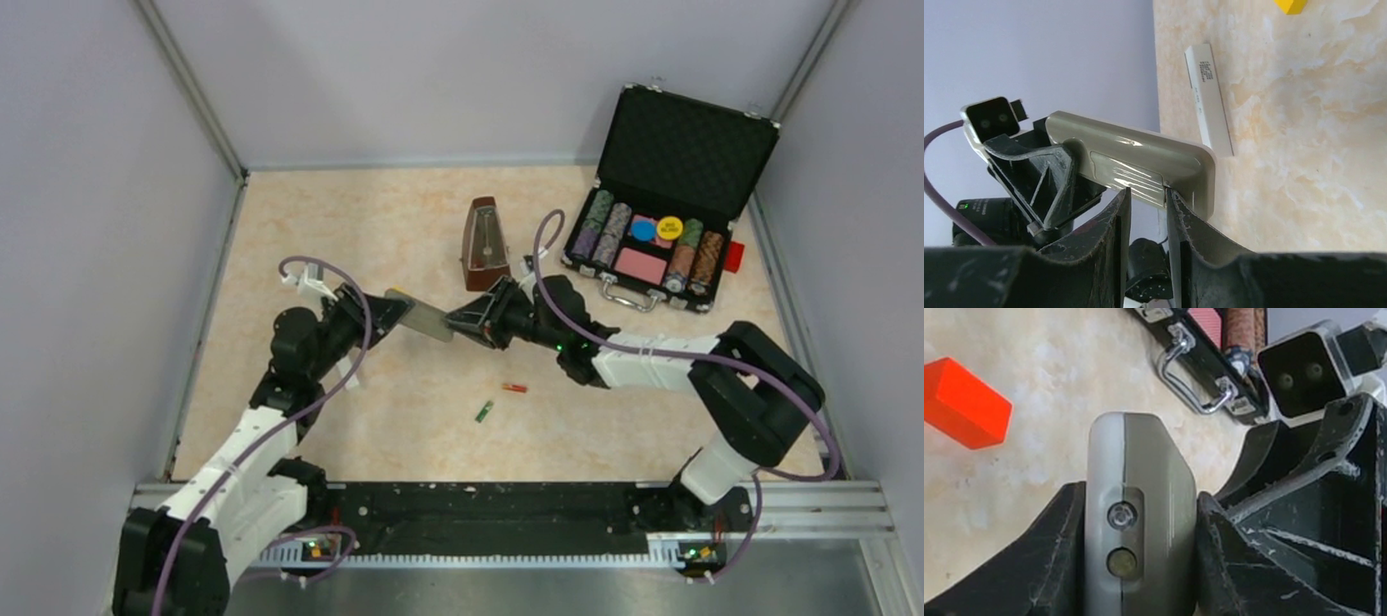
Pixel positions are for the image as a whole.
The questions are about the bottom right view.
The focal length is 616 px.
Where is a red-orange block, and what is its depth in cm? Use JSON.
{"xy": [958, 403], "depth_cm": 31.3}
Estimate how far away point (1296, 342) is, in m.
0.315
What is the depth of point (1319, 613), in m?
0.076
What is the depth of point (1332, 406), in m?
0.278
